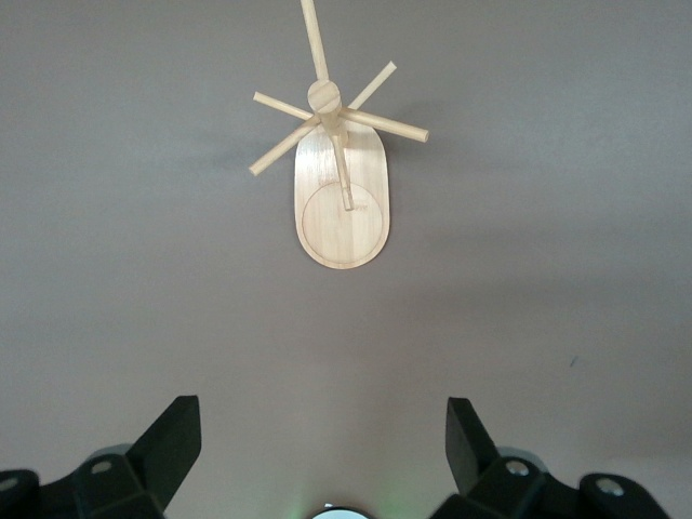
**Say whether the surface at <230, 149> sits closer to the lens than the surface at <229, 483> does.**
yes

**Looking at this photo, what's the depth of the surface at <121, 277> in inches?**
25.4

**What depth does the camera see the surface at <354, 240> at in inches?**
24.4

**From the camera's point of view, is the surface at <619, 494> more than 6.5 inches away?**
no

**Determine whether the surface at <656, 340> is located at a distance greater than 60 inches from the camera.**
no

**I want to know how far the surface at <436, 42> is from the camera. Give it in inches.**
22.8

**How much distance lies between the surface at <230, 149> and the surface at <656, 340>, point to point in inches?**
28.1

